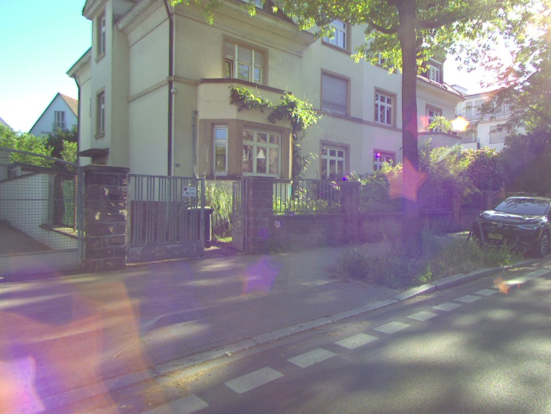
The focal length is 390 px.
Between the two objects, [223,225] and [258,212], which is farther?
[223,225]

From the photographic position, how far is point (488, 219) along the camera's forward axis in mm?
10809

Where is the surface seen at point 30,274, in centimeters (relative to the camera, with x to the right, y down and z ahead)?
(-408, 108, 691)

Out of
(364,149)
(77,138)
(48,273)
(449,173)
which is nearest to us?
(48,273)

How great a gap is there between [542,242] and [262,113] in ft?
31.5

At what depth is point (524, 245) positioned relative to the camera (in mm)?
10009

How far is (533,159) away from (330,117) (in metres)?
16.0

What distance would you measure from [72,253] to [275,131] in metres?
9.02

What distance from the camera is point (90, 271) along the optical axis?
712cm

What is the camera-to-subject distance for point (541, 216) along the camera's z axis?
1012 cm

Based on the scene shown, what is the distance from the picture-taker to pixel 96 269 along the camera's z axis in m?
7.16

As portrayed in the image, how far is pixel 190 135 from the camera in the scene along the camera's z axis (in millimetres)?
13701

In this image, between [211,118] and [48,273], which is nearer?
[48,273]

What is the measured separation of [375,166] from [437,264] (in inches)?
529

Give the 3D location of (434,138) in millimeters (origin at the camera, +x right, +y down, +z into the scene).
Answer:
(9338, -3841, 22328)

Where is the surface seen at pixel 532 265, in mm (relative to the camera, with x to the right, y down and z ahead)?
(6015, 1318, 8759)

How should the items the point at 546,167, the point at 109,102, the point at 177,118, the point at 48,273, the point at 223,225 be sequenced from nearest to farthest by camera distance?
the point at 48,273 → the point at 223,225 → the point at 177,118 → the point at 109,102 → the point at 546,167

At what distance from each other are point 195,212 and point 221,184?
193 inches

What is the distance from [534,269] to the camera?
823 centimetres

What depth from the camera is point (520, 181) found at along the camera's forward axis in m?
25.6

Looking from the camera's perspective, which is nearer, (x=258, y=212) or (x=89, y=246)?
(x=89, y=246)

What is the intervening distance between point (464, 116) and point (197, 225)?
39.8 meters

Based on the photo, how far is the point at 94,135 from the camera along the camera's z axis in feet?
58.3
